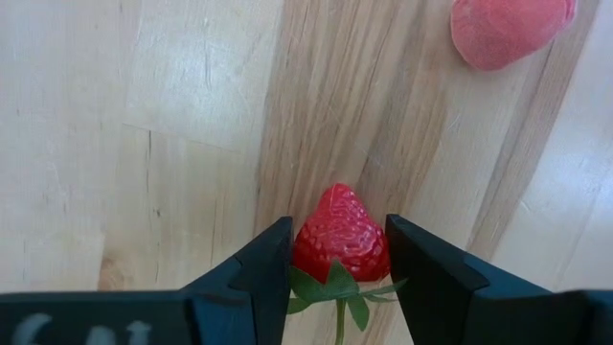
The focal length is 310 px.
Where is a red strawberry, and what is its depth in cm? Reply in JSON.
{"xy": [341, 236], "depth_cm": 9.5}
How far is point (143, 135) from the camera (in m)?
0.106
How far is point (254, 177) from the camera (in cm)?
11.0
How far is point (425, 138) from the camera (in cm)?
11.0
